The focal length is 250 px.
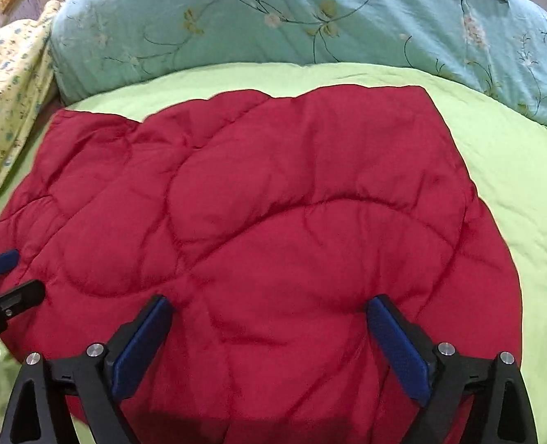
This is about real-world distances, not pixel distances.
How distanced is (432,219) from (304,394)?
11.3 centimetres

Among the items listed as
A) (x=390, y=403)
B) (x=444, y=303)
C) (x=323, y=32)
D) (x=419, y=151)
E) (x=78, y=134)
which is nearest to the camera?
(x=390, y=403)

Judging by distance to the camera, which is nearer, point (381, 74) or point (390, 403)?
point (390, 403)

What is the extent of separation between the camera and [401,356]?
0.072 meters

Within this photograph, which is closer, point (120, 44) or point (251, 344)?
point (251, 344)

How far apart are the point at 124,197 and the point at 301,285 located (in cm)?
13.4

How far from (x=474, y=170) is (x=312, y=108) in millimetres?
231

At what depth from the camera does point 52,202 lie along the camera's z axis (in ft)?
0.560

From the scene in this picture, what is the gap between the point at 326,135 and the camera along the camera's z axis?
0.149 metres

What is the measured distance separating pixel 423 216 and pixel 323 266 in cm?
7.0

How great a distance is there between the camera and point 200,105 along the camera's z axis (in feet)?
0.659

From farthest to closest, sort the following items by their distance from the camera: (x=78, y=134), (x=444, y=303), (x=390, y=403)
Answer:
(x=78, y=134) → (x=444, y=303) → (x=390, y=403)

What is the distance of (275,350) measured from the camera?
92mm

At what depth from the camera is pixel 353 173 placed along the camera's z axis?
0.138 m

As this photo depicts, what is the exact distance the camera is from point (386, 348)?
0.082m

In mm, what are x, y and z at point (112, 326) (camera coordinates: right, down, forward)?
(-80, 52, 100)

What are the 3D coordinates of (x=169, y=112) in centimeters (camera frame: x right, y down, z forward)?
(-10.0, -10.6, 21.3)

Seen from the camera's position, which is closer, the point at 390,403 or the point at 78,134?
the point at 390,403

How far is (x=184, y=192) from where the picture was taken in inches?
5.86

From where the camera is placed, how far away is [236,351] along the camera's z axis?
94 millimetres

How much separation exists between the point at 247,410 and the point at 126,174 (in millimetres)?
185

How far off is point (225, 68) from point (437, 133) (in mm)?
425

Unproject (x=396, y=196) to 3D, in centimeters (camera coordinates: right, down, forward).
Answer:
(7.0, -1.4, 13.2)
